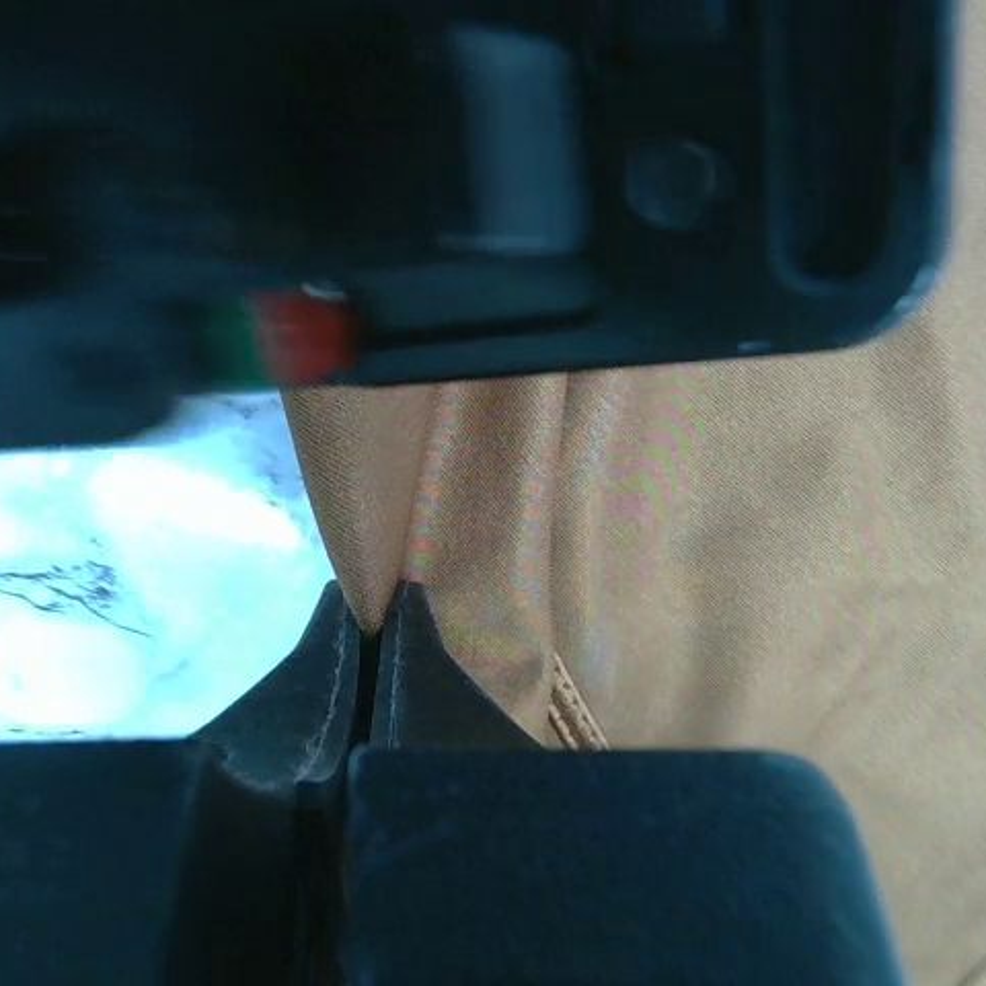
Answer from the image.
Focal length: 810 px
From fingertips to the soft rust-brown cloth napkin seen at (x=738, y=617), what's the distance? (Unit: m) 0.072
